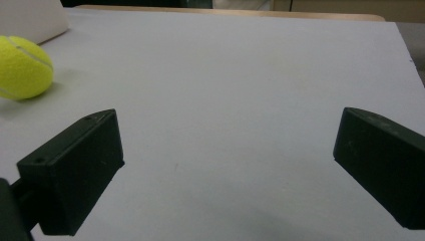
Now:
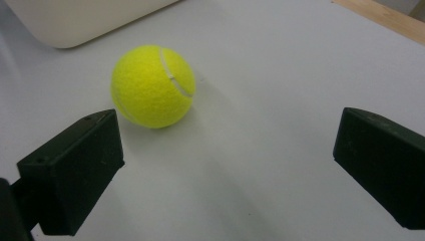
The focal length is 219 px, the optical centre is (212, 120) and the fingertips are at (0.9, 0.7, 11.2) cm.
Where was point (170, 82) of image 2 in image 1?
[17, 49]
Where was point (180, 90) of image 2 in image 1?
[30, 55]
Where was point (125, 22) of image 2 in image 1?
out of view
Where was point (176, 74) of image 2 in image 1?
[22, 45]
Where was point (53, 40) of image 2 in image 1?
out of view
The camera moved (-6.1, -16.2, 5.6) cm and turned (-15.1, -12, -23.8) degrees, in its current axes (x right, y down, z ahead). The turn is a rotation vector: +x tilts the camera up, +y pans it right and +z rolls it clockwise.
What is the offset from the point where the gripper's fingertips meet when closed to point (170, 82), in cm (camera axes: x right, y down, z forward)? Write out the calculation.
Match in image 1: (17, 49)
Lens distortion: small
With the camera's turn undone = (17, 49) rotated by (15.1, 12, 23.8) degrees = (117, -75)
Disparity in y = -75 − 82 = -157 px
Pixels from centre = -75 − 120 = -195 px
Depth = (focal length × move down − pixels from centre × move ahead) / disparity = (219 × (-16.2) − (-195) × 5.6) / (-157) = (-3547.8 − (-1092)) / (-157) = -2455.8 / (-157) = 15.6 cm
Right of the camera = (x − centre x) × depth / focal length = (170 − 212) × 15.6 / 219 = -3.0 cm
Down from the camera = (y − centre y) × depth / focal length = (82 − 120) × 15.6 / 219 = -2.7 cm
From the fingertips = (right, down, depth) − fingertips = (-3.0, -2.7, 15.6) − (0.9, 0.7, 11.2) = (-3.9, -3.4, 4.4) cm
If I closed now, would that point be between the fingertips? no
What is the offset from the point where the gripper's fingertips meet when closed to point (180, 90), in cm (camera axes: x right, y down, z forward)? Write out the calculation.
Match in image 1: (30, 55)
Lens distortion: small
With the camera's turn undone = (30, 55) rotated by (15.1, 12, 23.8) degrees = (127, -64)
Disparity in y = -64 − 90 = -154 px
Pixels from centre = -64 − 120 = -184 px
Depth = (focal length × move down − pixels from centre × move ahead) / disparity = (219 × (-16.2) − (-184) × 5.6) / (-154) = (-3547.8 − (-1030.4)) / (-154) = -2517.4 / (-154) = 16.3 cm
Right of the camera = (x − centre x) × depth / focal length = (180 − 212) × 16.3 / 219 = -2.4 cm
Down from the camera = (y − centre y) × depth / focal length = (90 − 120) × 16.3 / 219 = -2.2 cm
From the fingertips = (right, down, depth) − fingertips = (-2.4, -2.2, 16.3) − (0.9, 0.7, 11.2) = (-3.3, -2.9, 5.1) cm
If I closed now, would that point be between the fingertips? no
